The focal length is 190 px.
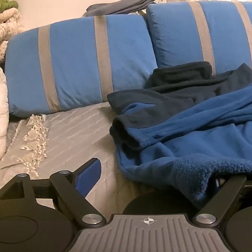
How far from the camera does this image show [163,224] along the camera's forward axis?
5.8 centimetres

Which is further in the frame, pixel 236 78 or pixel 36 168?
pixel 236 78

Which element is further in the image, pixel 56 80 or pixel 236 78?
pixel 56 80

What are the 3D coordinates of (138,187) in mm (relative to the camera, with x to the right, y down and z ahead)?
(17, 98, 289)

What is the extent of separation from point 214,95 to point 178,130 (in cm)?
22.8

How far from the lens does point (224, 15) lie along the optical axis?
552 millimetres

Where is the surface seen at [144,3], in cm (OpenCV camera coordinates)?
(6.1, -49.0, 64.5)

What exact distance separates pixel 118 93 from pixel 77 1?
62.2 centimetres

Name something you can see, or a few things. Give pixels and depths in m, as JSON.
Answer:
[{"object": "grey quilted bed", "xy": [78, 132], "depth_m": 0.512}, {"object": "blue fleece jacket", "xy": [241, 142], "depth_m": 0.291}]

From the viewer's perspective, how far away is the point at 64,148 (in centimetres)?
45.1

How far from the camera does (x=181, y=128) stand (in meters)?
0.338

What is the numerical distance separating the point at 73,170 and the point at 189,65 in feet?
1.506

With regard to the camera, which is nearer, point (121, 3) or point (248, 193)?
point (248, 193)

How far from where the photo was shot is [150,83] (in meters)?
0.611

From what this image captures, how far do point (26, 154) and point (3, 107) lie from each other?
190 mm

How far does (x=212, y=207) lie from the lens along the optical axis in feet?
0.208

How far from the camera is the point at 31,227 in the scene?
54 mm

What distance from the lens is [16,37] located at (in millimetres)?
568
